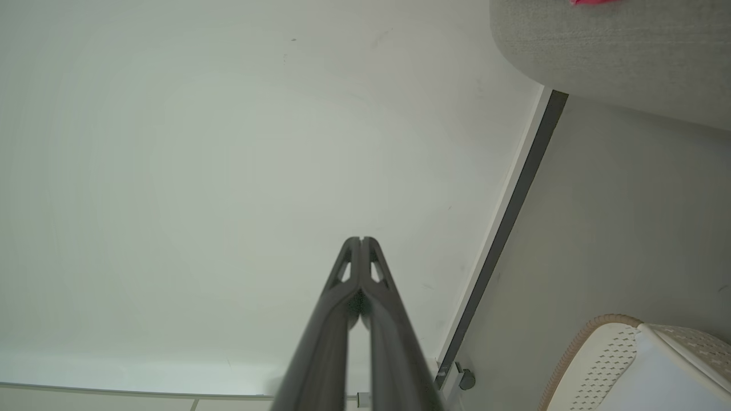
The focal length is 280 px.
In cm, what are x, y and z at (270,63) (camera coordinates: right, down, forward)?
(-18.0, -31.3, 52.8)

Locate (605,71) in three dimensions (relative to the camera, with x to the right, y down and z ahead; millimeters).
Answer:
(189, -123, 209)

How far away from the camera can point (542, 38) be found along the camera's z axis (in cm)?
24.6

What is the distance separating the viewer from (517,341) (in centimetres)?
72.4

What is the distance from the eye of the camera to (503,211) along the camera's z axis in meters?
0.72

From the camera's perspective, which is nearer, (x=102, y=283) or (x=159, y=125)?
(x=159, y=125)

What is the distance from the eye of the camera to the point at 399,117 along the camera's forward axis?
597mm

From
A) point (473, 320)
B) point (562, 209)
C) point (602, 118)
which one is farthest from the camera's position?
point (473, 320)

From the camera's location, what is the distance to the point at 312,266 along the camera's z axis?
0.80 meters

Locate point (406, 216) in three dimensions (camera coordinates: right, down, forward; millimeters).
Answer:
(109, -29, 728)

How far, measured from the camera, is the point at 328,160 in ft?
2.09

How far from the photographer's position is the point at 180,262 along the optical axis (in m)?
0.76

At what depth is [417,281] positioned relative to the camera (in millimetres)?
851

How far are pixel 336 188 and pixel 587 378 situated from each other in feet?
1.94

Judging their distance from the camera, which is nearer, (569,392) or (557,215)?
(569,392)

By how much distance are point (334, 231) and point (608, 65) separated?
616mm

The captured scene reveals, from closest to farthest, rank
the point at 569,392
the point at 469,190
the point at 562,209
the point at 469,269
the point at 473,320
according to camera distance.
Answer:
the point at 569,392 < the point at 562,209 < the point at 469,190 < the point at 469,269 < the point at 473,320

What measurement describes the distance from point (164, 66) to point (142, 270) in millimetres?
550

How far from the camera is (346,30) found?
50.8 cm

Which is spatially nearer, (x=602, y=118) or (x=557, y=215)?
(x=602, y=118)

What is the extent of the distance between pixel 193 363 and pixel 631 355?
122.4 centimetres

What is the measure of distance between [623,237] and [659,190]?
93 millimetres

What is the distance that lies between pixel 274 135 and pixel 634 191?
0.68 meters
